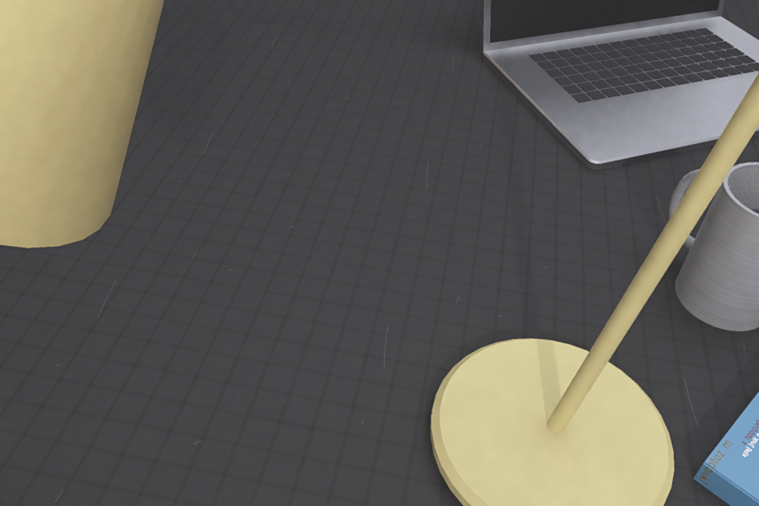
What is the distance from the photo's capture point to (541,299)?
0.58 meters

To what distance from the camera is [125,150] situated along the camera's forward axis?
0.21 metres

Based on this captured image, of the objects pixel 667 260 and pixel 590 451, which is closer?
pixel 667 260

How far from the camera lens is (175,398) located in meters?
0.49

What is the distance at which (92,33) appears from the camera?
0.17 m

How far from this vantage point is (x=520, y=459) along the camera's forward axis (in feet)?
1.48

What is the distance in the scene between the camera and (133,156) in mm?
695

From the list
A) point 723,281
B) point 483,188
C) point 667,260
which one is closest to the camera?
point 667,260

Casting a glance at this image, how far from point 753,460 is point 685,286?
158 mm

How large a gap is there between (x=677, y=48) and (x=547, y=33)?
163mm

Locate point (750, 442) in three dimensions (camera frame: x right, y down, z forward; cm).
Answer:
(24.1, 12.3, 46.6)

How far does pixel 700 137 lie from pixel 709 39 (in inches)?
9.54

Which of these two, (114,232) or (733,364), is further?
(114,232)

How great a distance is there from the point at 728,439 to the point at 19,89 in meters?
0.46

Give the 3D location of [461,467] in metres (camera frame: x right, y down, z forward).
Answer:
(0.051, 0.133, 0.445)

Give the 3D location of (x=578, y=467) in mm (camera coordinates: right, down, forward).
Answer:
(125, 134, 448)

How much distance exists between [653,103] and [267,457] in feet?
1.89

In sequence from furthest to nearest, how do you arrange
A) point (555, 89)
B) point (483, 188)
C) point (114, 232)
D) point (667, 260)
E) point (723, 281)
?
point (555, 89), point (483, 188), point (114, 232), point (723, 281), point (667, 260)

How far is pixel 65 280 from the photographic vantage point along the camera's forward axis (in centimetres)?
57.2

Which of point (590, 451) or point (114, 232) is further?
point (114, 232)

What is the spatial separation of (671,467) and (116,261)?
0.44 m

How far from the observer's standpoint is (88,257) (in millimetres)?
592

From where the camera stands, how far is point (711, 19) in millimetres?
953
